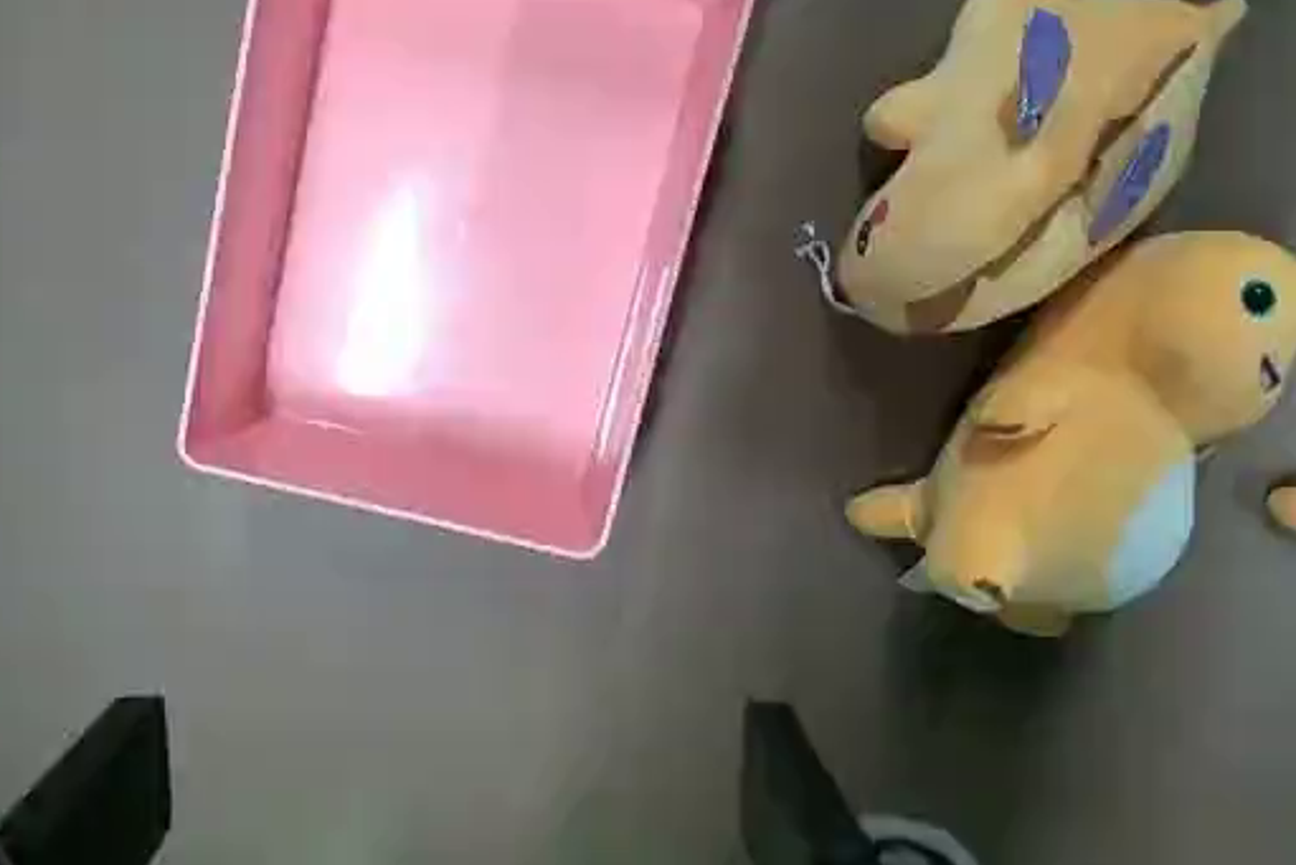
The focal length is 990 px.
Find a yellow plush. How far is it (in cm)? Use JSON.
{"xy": [1048, 516], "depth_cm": 50.5}
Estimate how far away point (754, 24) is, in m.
0.573
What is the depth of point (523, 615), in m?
0.661
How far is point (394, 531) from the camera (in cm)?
65.0
